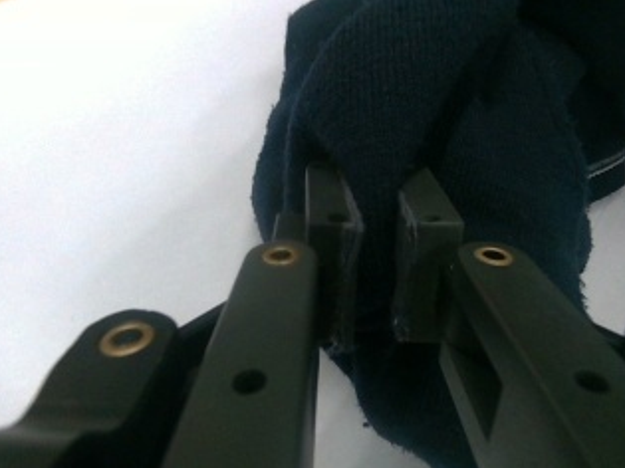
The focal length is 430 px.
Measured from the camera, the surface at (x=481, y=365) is 3 inches away.
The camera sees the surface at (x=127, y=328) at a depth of 3 inches.
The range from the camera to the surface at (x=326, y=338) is 4 inches.
